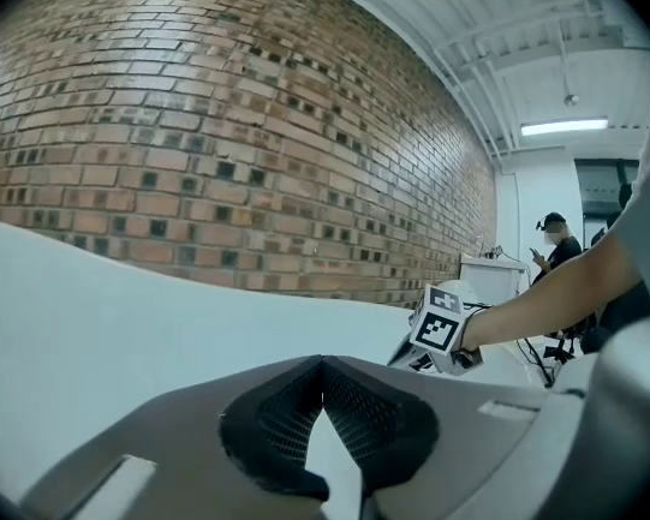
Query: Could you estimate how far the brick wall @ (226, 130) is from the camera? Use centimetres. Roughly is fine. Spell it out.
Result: forty centimetres
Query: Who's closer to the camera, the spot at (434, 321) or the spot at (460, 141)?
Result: the spot at (434, 321)
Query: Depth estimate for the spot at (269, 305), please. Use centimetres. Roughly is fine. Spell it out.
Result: forty-eight centimetres
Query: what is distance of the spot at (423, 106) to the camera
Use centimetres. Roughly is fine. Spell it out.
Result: ninety-one centimetres
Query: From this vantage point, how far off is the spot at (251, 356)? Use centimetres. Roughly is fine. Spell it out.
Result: forty-four centimetres
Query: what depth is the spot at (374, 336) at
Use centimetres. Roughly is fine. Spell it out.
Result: sixty-three centimetres
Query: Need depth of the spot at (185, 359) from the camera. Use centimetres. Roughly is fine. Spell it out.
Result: thirty-four centimetres
